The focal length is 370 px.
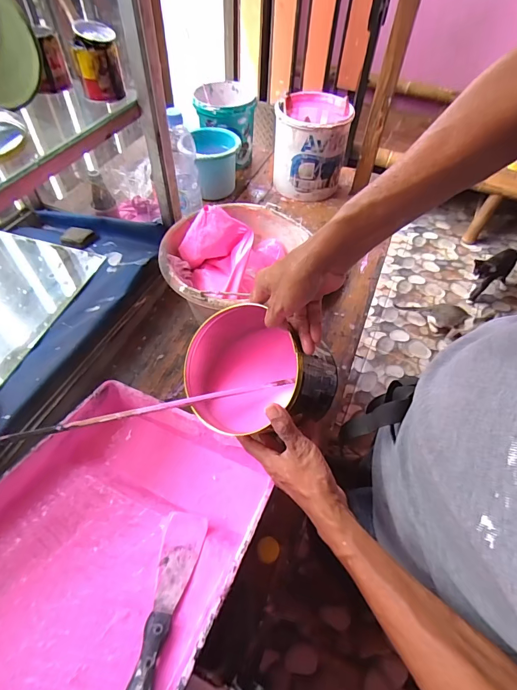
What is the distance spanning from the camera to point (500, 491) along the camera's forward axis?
247 mm

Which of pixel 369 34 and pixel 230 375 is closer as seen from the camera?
pixel 230 375

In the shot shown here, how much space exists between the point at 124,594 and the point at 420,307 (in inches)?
67.18

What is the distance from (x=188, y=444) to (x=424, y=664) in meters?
0.359

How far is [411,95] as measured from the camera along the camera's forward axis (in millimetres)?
2315

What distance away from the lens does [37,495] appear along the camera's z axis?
442mm

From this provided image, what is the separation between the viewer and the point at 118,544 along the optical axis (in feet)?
1.366

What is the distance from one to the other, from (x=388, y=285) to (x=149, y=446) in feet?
5.333

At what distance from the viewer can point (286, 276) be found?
0.337m

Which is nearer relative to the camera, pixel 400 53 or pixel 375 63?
pixel 400 53

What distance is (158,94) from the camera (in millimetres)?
521

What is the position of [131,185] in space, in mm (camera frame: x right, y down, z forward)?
(-322, -404, 930)

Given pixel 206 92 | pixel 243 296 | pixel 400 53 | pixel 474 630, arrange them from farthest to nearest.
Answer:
pixel 206 92
pixel 400 53
pixel 243 296
pixel 474 630

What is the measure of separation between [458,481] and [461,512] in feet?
0.074

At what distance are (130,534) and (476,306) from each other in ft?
6.169

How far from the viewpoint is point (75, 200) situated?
907 millimetres

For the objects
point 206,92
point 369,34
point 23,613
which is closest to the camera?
point 23,613

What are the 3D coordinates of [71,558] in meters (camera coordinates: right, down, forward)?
(-0.201, 0.231, 0.396)

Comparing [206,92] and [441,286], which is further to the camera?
[441,286]

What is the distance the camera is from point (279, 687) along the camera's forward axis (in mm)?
955

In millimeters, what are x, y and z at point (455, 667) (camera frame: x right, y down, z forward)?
(131, 214, 244)

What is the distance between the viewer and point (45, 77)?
1.708 feet

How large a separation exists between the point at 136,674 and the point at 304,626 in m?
0.886
